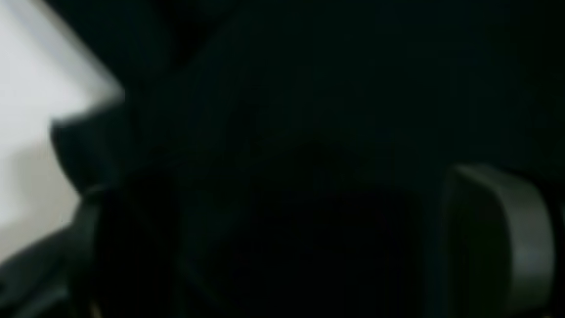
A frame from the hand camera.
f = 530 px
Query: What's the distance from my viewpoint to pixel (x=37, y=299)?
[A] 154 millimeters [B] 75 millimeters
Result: [B] 75 millimeters
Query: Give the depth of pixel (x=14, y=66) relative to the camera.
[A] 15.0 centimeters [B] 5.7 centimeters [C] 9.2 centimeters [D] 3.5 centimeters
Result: [A] 15.0 centimeters
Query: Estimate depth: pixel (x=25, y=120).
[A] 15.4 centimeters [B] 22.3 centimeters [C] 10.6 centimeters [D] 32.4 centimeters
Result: [A] 15.4 centimeters
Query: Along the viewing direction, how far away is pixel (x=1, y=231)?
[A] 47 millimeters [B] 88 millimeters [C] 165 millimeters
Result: [C] 165 millimeters
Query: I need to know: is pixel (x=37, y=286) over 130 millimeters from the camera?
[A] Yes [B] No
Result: [B] No
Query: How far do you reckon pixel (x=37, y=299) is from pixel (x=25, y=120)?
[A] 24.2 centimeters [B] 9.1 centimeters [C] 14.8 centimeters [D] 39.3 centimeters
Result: [B] 9.1 centimeters
